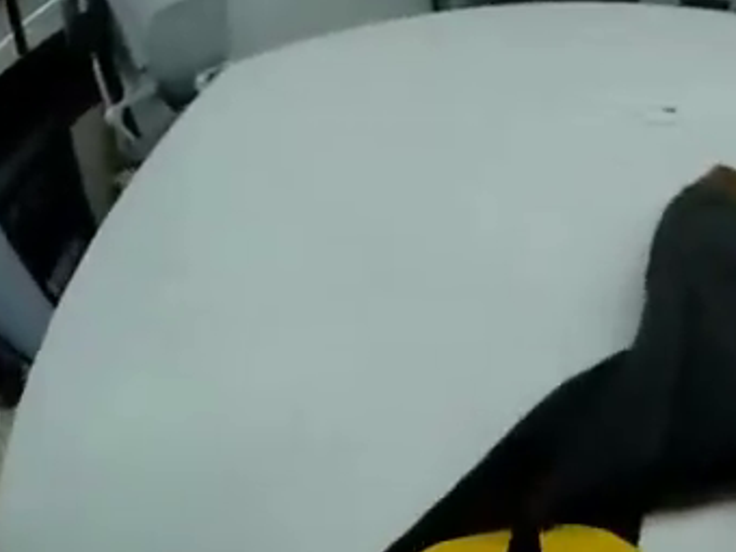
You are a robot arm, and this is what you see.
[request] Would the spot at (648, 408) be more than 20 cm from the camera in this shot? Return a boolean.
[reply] false
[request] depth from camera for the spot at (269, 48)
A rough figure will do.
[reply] approximately 219 cm
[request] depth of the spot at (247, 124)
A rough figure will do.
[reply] approximately 44 cm
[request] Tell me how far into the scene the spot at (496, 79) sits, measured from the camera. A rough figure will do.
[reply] approximately 39 cm
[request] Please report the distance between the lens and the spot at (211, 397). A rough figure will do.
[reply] approximately 18 cm
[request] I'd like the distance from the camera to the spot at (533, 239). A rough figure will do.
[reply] approximately 20 cm
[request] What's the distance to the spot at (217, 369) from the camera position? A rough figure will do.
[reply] approximately 19 cm
